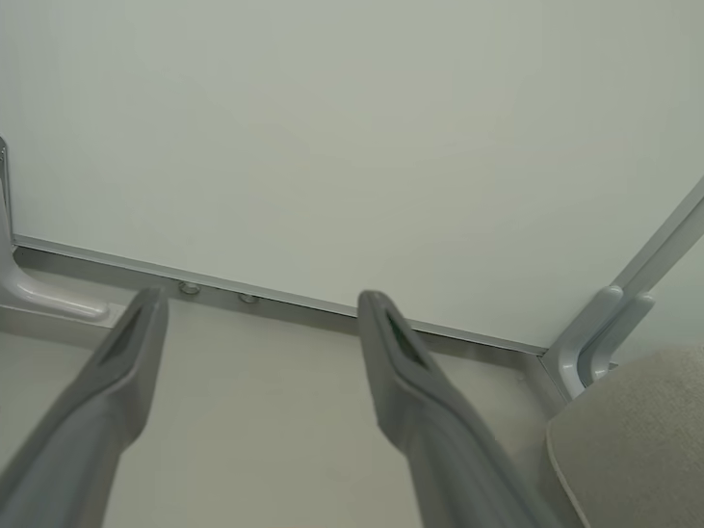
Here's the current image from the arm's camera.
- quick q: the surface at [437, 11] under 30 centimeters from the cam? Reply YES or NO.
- NO
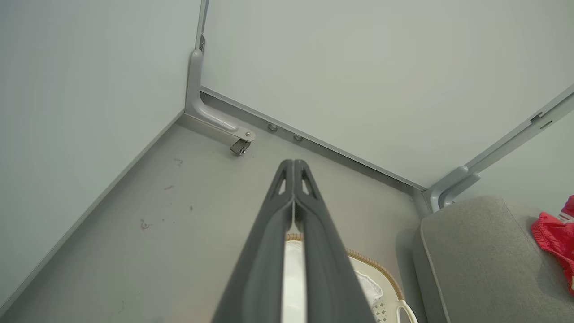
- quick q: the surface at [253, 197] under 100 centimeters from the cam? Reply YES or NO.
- YES
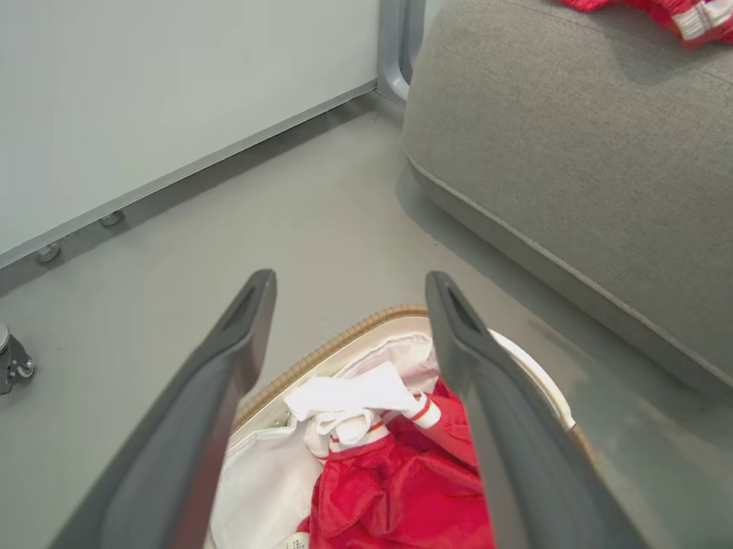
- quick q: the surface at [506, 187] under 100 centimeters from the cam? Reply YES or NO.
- YES
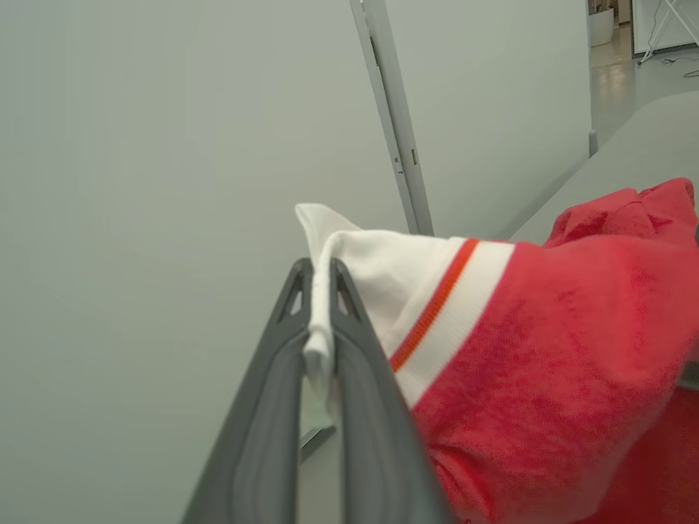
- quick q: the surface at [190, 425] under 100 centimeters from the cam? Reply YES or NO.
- YES
